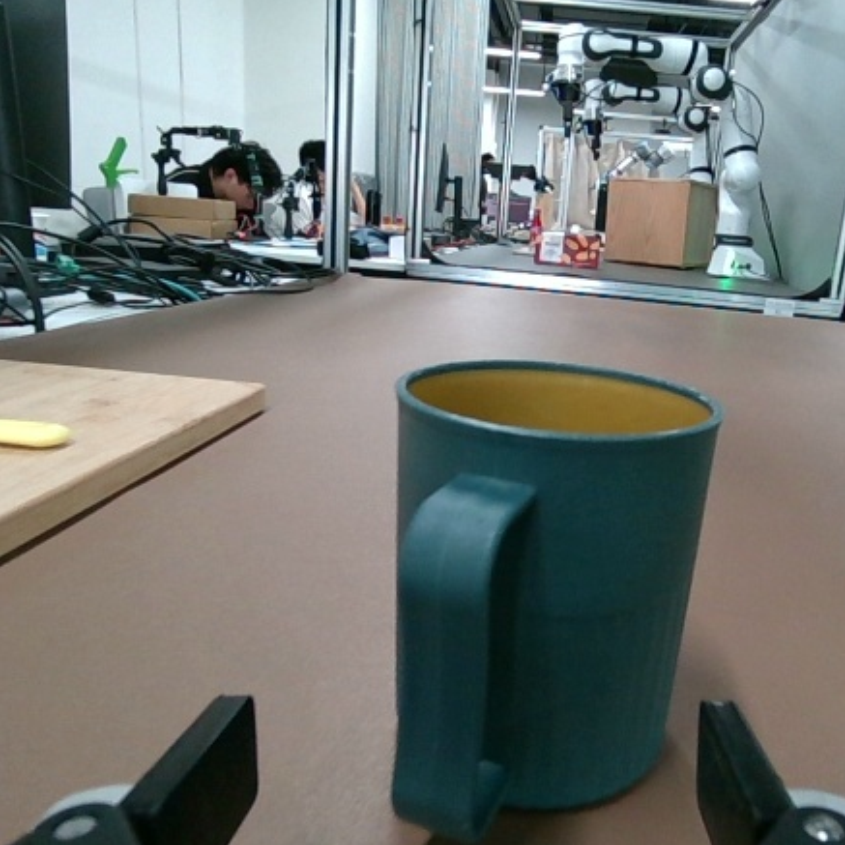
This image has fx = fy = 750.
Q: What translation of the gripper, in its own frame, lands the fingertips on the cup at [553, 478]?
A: The move is 16 millimetres to the right, 53 millimetres up and 8 millimetres back.
